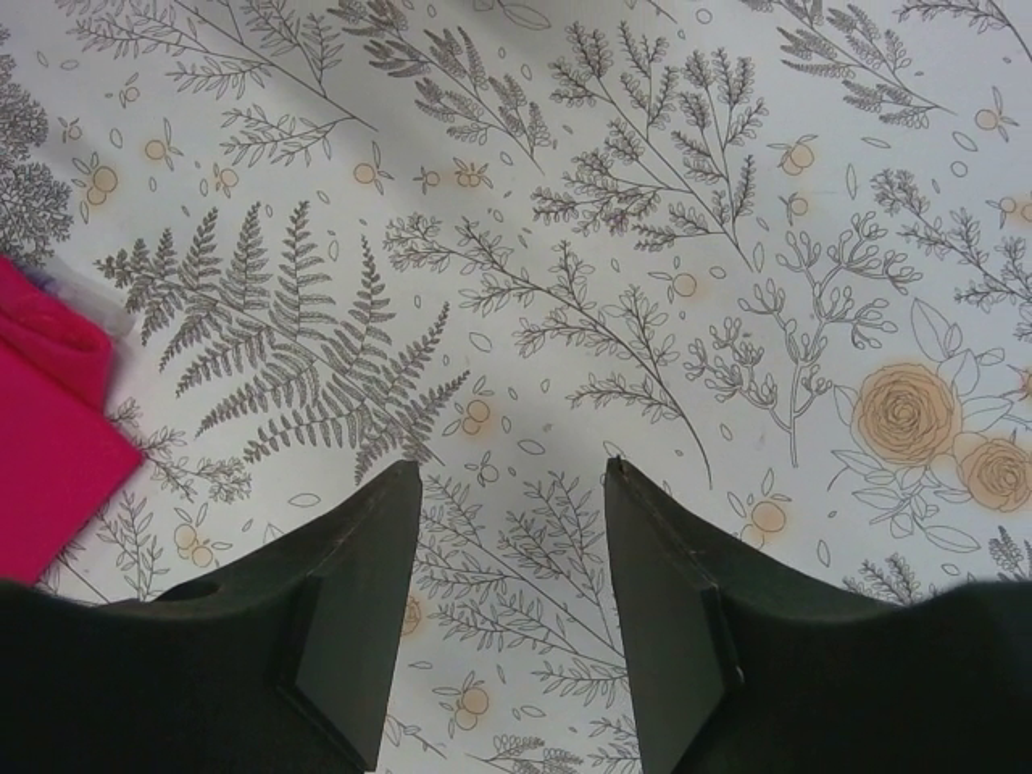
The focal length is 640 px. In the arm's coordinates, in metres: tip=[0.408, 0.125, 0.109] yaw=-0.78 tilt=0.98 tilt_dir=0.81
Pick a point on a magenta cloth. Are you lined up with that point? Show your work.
Magenta cloth: at (66, 460)
Where the gripper would land if lowered vertically: (521, 471)
Gap right in the picture ≈ -0.173 m
Gap up in the picture ≈ 0.004 m
Picture right, in the arm's axes = (cos(yaw), sin(yaw)) = (cos(-0.78), sin(-0.78)) = (0.711, -0.703)
Picture up, in the arm's axes = (-sin(yaw), cos(yaw)) = (0.703, 0.711)
Move = gap right * picture right + gap up * picture up = -0.173 * (0.711, -0.703) + 0.004 * (0.703, 0.711) = (-0.120, 0.124) m
New position = tip + move = (0.408, 0.125) + (-0.120, 0.124) = (0.288, 0.249) m
Distance to move = sqrt((-0.120)^2 + 0.124^2) = 0.173 m
Lined up (within 0.02 m)? 0.173 >= 0.02, so no
